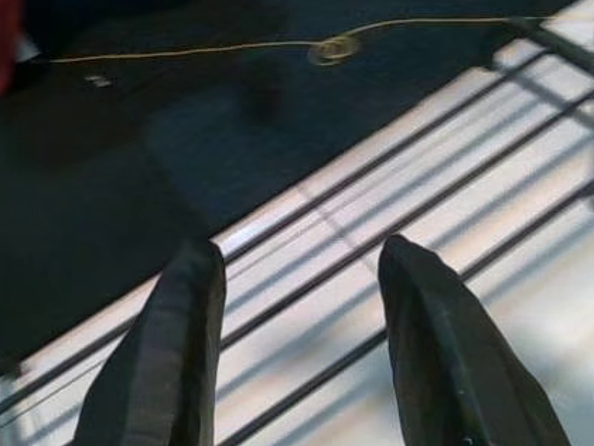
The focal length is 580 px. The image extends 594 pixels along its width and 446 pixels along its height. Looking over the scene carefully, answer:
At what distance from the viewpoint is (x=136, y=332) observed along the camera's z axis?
0.242 feet

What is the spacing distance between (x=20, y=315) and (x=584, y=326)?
0.814 metres

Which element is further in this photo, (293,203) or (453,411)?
(293,203)

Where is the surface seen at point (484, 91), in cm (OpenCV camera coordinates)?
(31.2, -22.1, 96.6)

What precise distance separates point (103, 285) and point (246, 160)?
1.024ft

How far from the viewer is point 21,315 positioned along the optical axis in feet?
2.929

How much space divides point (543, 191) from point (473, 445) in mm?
863

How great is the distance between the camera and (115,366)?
0.070 meters

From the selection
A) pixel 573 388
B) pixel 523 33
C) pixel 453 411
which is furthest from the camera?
pixel 523 33

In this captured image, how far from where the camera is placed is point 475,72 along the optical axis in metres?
1.004

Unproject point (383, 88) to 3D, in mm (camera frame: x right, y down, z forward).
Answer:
(154, -239, 1016)

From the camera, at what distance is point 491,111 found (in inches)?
37.71

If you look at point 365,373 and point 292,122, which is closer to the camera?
point 365,373

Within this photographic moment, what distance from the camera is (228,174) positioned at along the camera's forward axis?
3.171ft

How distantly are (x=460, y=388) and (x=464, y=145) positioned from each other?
90.9 cm

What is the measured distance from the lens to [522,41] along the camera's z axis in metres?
1.019

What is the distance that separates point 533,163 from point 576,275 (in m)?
0.190

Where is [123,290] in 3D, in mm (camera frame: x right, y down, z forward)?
(-271, 106, 885)

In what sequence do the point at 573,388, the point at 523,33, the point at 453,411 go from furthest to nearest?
the point at 523,33, the point at 573,388, the point at 453,411

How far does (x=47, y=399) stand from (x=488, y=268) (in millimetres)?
656

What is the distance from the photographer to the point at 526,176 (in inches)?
34.47

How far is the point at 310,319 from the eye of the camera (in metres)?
0.820

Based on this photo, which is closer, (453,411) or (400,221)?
(453,411)
